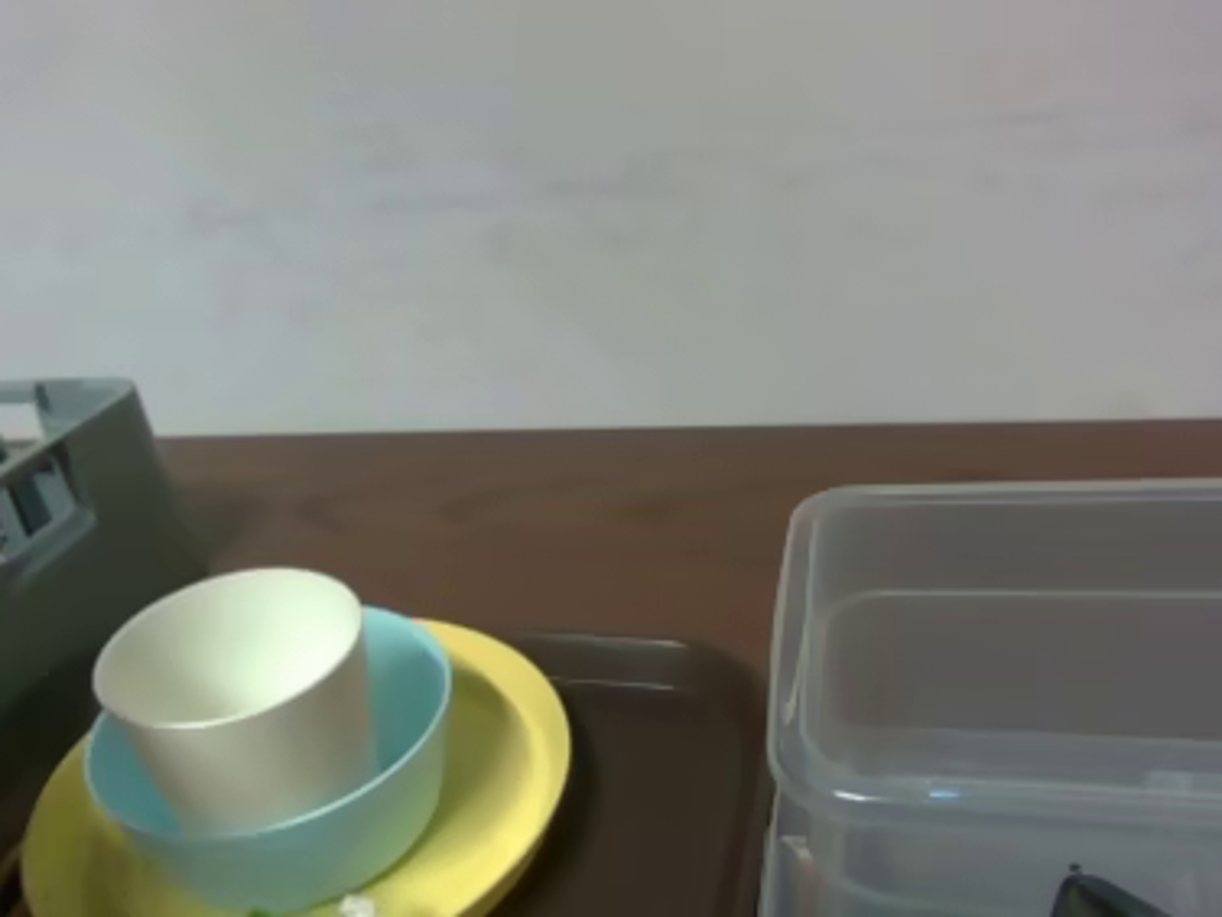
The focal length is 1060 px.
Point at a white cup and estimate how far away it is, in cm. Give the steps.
Location: (232, 681)
Edge pixels: (110, 713), (369, 687)
Apparent size = √((369 - 110)² + (713 - 687)²) = 260 px
Actual size ≈ 7.1 cm
Depth = focal length × actual size / apparent size = 1060 × 7.1 / 260 = 28.9 cm
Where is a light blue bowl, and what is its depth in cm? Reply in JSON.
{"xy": [297, 863], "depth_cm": 30.4}
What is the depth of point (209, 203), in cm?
61.8
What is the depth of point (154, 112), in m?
0.599
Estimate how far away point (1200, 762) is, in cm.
32.0
